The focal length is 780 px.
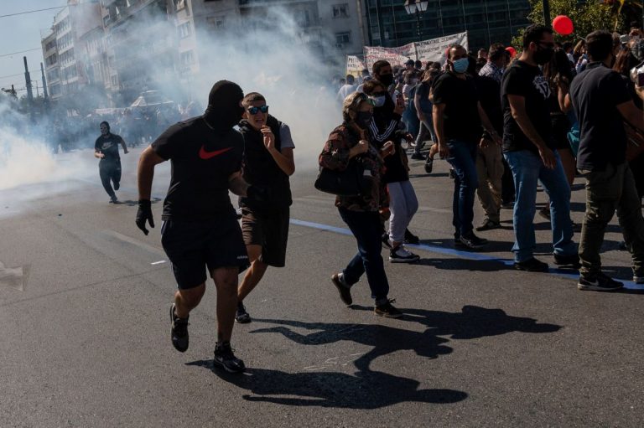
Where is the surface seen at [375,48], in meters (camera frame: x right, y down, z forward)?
(1.75, -5.44, 25.67)

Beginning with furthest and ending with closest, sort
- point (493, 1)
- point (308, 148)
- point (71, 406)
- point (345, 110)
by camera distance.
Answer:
point (493, 1) > point (308, 148) > point (345, 110) > point (71, 406)

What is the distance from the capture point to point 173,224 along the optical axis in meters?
4.63

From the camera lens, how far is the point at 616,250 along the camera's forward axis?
6.64 metres

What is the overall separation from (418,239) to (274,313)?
2.61 m

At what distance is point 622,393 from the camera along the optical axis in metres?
3.71

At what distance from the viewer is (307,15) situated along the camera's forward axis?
219 ft

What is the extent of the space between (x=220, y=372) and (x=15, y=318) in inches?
110

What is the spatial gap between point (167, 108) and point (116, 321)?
36.0 metres

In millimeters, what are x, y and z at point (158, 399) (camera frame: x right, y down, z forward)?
(-911, 1035, 4371)

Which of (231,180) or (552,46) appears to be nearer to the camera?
(231,180)

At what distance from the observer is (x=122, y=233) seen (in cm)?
1106

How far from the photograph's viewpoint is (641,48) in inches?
253

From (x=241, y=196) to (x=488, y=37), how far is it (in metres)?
68.2

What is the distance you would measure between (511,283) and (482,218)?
9.51 feet

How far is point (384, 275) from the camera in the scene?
5.50 meters

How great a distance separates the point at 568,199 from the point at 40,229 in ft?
30.0

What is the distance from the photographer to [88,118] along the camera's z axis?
50344 mm

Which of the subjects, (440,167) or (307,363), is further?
(440,167)

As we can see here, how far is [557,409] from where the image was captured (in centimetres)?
361

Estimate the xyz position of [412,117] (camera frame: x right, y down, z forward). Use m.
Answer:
(2.02, -2.14, 17.39)

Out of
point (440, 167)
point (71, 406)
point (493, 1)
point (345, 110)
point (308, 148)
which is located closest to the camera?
point (71, 406)

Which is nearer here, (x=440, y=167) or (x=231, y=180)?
(x=231, y=180)
